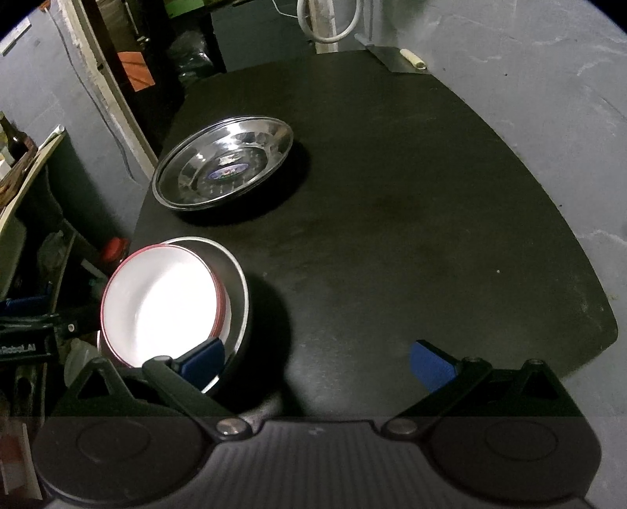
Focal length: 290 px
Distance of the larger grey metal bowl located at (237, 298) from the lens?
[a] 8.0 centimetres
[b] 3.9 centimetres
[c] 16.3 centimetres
c
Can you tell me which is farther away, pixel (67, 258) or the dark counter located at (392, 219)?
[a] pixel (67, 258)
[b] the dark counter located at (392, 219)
a
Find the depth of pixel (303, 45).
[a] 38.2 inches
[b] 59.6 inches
a
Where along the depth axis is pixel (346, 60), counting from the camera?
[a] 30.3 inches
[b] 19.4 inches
b
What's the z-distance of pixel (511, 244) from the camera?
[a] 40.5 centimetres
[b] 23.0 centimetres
b
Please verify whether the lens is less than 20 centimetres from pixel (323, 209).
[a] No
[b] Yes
a
